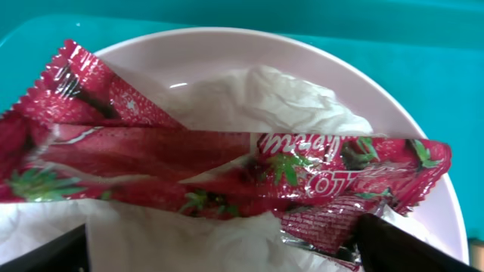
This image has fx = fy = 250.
**Looking at a transparency of this image from its reverse side, is the large plate near (442, 205) to the left or right?**
Left

**If the image is covered over from the top downward, is the white tissue near (257, 98) hidden before the red foil wrapper near (226, 158)?**
Yes

**Swinging the camera right or left: which one points it more at the large plate near (442, 205)?**
Right

